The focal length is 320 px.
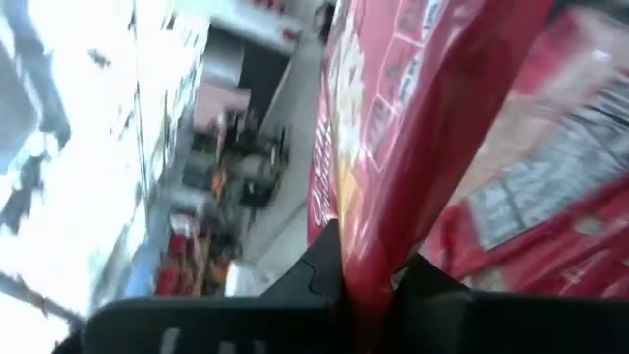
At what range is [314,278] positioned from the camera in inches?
2.56

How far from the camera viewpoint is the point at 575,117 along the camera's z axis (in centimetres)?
15.2

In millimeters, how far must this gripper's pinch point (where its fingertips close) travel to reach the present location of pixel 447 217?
133

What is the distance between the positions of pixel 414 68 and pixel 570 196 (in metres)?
0.136

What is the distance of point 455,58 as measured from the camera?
0.051 metres

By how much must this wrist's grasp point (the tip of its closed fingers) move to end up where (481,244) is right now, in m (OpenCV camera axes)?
(0.087, 0.020, 0.078)

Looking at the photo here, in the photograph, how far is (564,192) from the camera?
0.492 ft

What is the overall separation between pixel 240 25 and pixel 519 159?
177.61 inches

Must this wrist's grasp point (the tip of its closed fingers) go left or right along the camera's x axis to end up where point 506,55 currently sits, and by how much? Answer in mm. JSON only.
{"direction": "right", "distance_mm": 20}

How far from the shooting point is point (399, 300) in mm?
61

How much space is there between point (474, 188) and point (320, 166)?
11.9 centimetres

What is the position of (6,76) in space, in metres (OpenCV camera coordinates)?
(-2.631, -0.869, 2.691)

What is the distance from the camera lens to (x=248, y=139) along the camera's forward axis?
382.6 cm

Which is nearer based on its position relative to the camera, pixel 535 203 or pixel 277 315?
pixel 277 315

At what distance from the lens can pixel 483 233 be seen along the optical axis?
18.6 cm

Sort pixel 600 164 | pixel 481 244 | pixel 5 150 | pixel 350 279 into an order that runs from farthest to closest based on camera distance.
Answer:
pixel 5 150 > pixel 481 244 > pixel 600 164 > pixel 350 279

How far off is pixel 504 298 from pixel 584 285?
165 mm

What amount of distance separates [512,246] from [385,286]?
0.469 ft

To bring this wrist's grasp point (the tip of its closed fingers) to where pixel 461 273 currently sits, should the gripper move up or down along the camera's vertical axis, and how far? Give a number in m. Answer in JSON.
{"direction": "down", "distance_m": 0.041}

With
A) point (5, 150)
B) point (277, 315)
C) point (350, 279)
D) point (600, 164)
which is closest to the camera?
point (277, 315)

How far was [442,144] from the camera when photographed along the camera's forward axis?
56 millimetres

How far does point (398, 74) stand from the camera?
0.221ft

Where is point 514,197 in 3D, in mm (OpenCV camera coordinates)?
(108, 10, 173)

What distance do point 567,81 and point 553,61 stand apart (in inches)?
0.71

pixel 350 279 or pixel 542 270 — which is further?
pixel 542 270

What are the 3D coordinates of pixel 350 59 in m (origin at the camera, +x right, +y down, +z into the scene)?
(0.012, -0.040, 0.107)

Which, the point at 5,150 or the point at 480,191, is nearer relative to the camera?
the point at 480,191
